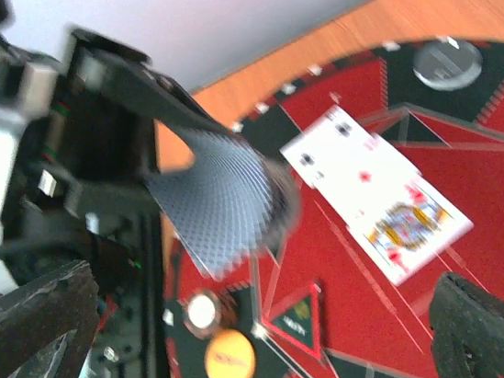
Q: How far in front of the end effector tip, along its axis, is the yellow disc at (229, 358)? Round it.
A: 0.14 metres or so.
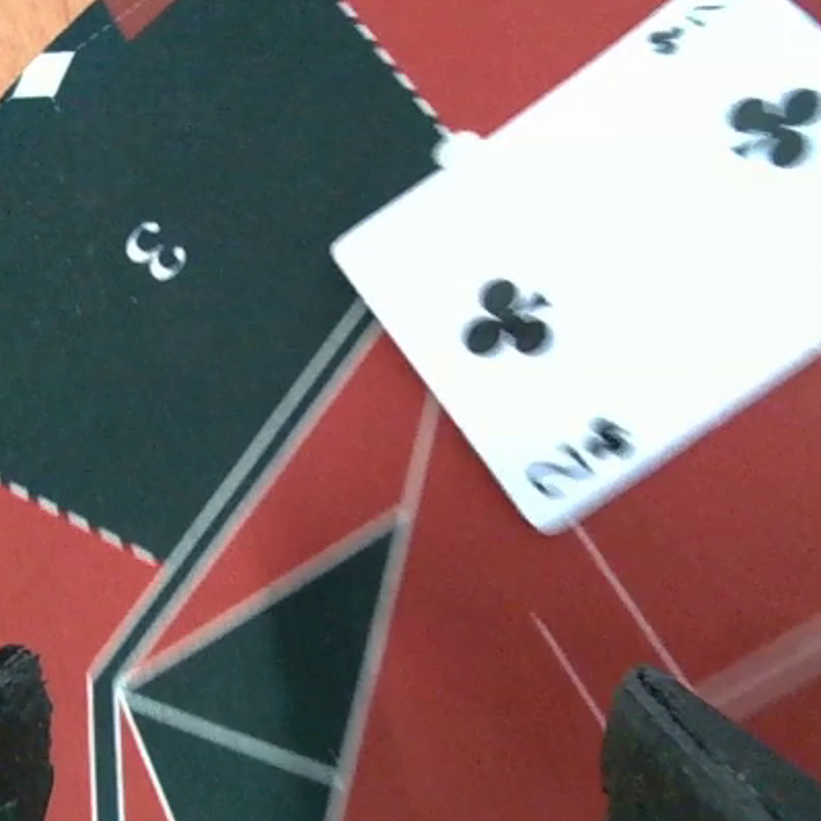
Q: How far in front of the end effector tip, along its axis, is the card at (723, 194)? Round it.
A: 0.06 metres or so.
